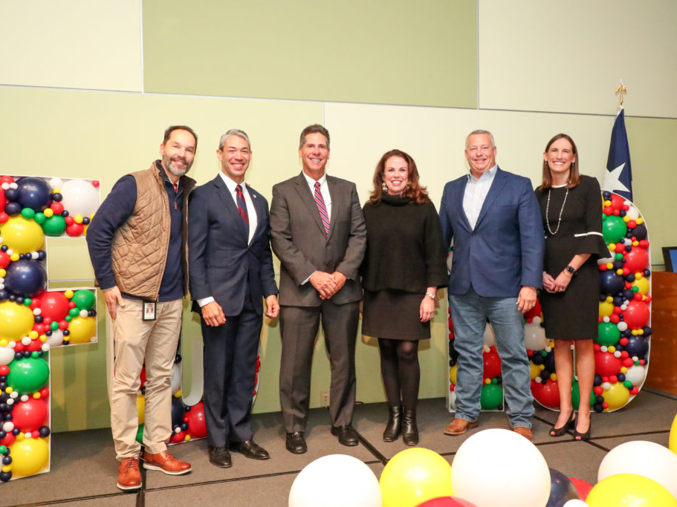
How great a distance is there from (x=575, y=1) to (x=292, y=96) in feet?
8.54

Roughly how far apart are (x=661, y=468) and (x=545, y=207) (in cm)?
175

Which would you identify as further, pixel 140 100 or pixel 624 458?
pixel 140 100

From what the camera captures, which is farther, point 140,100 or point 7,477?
point 140,100

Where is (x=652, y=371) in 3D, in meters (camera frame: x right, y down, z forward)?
(2.56, 0.96, 4.29)

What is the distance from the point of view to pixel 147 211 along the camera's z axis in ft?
8.58

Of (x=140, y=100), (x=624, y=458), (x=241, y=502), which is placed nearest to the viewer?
(x=624, y=458)

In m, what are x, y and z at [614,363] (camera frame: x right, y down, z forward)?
(1.90, 0.76, 3.62)

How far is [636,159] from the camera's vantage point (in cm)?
461

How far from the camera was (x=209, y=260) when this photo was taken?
2.84 metres

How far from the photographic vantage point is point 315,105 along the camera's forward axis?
399cm

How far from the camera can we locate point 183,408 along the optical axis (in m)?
3.21

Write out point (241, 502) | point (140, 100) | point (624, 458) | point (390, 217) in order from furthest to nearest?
point (140, 100)
point (390, 217)
point (241, 502)
point (624, 458)

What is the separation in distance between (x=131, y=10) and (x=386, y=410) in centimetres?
333

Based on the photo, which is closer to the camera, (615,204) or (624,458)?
(624,458)

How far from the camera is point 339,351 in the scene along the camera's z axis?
310cm

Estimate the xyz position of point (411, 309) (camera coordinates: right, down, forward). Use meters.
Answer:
(0.42, 0.33, 3.06)

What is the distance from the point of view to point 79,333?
2.85 metres

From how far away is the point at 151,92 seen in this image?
3699 millimetres

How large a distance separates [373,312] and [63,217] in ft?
5.76

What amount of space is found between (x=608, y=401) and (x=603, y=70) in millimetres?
2792

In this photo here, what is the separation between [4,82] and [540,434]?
13.2ft

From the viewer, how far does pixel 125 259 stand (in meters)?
2.60
